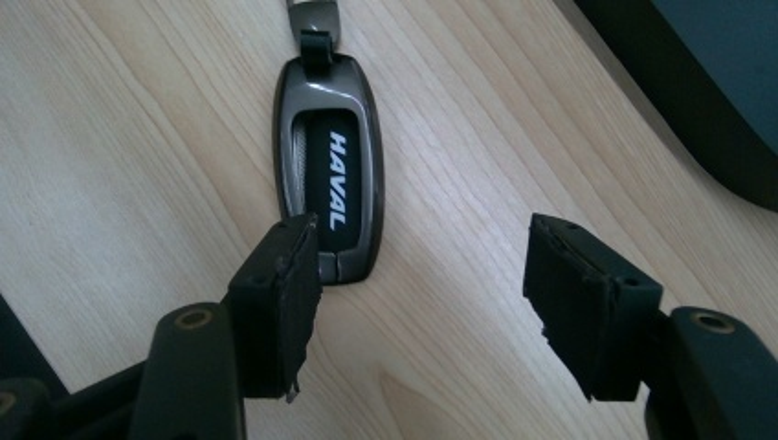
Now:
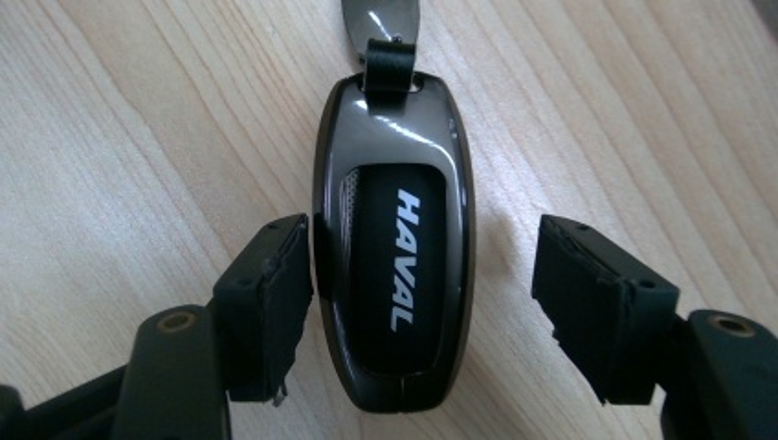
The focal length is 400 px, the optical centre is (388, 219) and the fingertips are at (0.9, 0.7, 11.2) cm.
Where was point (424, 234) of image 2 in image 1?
[349, 160]
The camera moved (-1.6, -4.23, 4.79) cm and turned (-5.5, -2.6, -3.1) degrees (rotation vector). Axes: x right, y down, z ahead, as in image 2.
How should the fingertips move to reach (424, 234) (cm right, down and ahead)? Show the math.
In image 1: (349, 160)
Lens distortion: small
With the camera's turn undone = (349, 160) rotated by (5.5, 2.6, 3.1) degrees = (371, 119)
Disparity in y = 119 - 234 = -115 px
Pixels from centre = 119 - 219 = -100 px
Depth = (focal length * move down - pixels from centre * move ahead) / disparity = (400 * (-4.23) - (-100) * 4.79) / (-115) = (-1692 - (-479)) / (-115) = -1213 / (-115) = 10.5 cm
Right of the camera = (x - centre x) * depth / focal length = (424 - 388) * 10.5 / 400 = 0.9 cm
Down from the camera = (y - centre y) * depth / focal length = (234 - 219) * 10.5 / 400 = 0.4 cm
From the fingertips = (right, down, depth) - fingertips = (0.9, 0.4, 10.5) - (0.9, 0.7, 11.2) = (0.0, -0.3, -0.7) cm
Would closing now pinch that exact spot? yes
